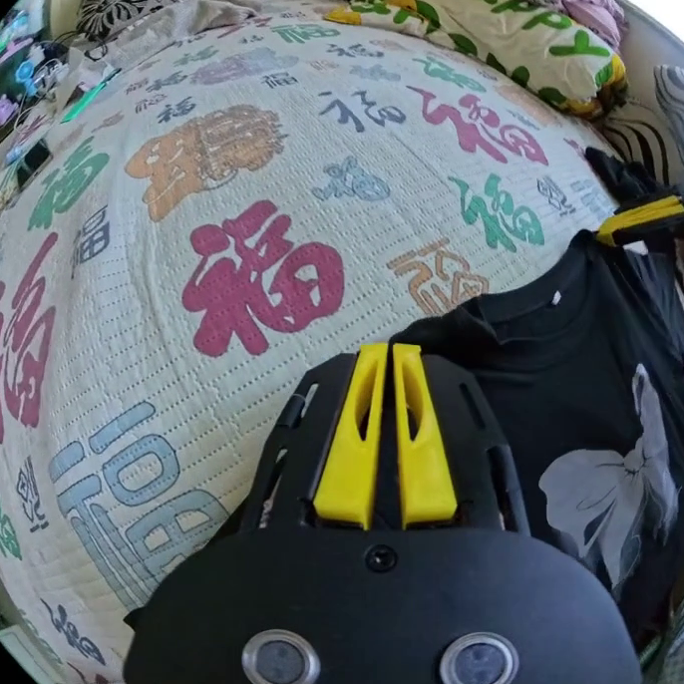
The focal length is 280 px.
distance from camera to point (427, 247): 10 inches.
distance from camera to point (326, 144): 12 inches.
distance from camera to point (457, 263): 10 inches.
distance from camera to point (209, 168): 11 inches.
